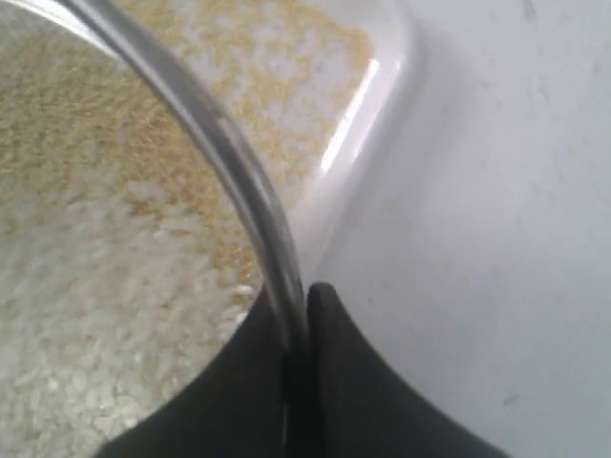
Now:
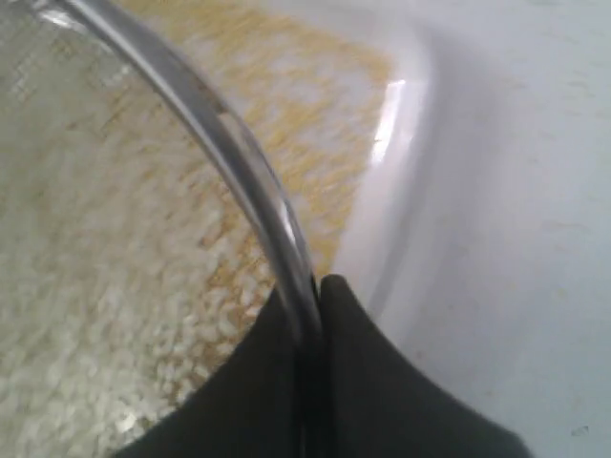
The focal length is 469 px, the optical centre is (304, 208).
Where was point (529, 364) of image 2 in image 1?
[478, 330]
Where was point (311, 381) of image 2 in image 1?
on the gripper
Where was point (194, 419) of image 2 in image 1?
on the gripper
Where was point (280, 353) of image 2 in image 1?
on the gripper
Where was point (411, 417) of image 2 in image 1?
on the gripper
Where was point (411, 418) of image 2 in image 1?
on the gripper
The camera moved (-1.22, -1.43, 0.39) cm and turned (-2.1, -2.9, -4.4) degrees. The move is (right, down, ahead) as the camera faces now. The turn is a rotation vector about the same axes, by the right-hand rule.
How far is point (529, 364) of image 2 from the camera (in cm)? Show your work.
In image 1: (478, 330)
Lens distortion: small
With the camera's turn undone = (478, 330) rotated by (2.1, 2.9, 4.4) degrees = (494, 328)
Disparity in y = 328 - 364 = -36 px
Pixels from centre = 328 - 208 = 120 px
Depth = (focal length · move down - pixels from centre · move ahead) / disparity = (469 · (-1.43) - 120 · 0.39) / (-36) = (-670.67 - 46.8) / (-36) = -717.47 / (-36) = 19.9 cm
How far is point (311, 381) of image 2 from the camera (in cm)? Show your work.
In image 1: it moves with the camera, so can't triangulate
Depth by eye ≈ 8.5 cm
